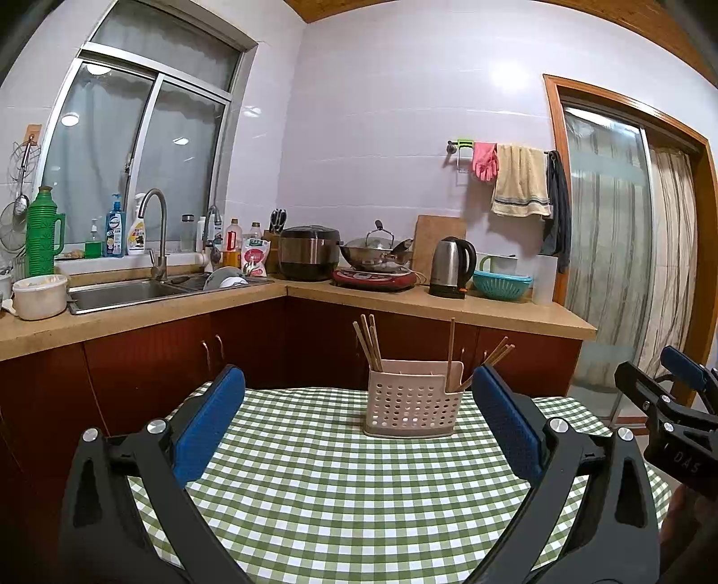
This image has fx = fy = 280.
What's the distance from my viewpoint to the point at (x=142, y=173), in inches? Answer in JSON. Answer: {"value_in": 38.7}
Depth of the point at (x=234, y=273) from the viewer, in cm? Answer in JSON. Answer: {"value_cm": 101.9}
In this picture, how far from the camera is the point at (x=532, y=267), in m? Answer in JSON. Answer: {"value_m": 1.177}
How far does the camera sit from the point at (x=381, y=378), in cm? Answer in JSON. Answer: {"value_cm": 46.6}
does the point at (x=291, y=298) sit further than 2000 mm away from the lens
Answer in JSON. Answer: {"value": false}
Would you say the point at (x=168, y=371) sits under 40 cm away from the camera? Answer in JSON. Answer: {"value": false}
